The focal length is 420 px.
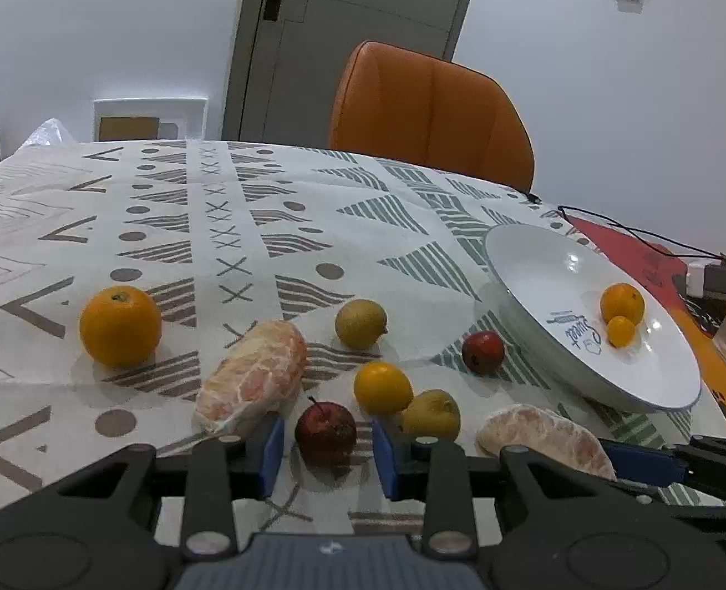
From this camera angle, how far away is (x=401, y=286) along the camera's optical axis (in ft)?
0.882

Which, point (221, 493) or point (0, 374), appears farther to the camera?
point (0, 374)

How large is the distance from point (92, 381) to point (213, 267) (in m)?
0.098

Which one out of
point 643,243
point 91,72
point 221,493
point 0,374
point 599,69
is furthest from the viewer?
point 91,72

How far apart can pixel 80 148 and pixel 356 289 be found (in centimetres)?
35.8

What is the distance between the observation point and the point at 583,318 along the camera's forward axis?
0.309 m

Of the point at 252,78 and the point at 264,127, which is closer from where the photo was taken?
the point at 252,78

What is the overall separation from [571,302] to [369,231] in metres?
0.184

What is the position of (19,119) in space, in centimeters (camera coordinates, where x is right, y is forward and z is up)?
(-134.0, 110.6, 74.3)

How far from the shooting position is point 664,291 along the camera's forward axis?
489mm

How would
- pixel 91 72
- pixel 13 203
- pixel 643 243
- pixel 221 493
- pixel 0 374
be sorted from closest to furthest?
pixel 221 493 → pixel 0 374 → pixel 13 203 → pixel 643 243 → pixel 91 72

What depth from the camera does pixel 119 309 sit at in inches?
6.04

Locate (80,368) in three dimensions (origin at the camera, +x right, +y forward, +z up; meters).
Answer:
(-0.129, 0.155, -0.032)

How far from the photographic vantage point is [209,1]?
1.156 meters

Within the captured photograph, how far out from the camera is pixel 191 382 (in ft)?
0.562

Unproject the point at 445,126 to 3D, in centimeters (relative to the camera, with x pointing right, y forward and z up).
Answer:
(17.2, 78.4, 34.4)

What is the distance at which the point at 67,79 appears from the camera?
1.115 m

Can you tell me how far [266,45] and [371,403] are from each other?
1571 millimetres

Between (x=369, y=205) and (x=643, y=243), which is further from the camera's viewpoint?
(x=643, y=243)

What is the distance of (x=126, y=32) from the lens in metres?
1.109

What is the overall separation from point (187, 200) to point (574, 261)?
338 mm

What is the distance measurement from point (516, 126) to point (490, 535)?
0.845 meters

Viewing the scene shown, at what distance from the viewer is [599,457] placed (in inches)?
6.54
